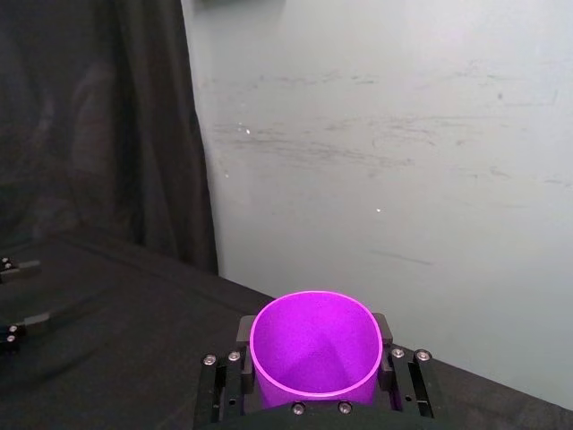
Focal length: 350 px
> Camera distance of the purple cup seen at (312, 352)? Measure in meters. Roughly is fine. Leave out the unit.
0.19
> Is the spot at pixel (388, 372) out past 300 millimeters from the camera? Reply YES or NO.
NO.
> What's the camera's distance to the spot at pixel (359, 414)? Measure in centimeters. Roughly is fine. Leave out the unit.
11
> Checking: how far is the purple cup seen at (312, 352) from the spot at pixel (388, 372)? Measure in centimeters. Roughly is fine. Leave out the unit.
5
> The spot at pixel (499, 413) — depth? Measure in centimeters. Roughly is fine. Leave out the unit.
31
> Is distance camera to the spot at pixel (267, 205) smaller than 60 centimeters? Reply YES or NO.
NO.
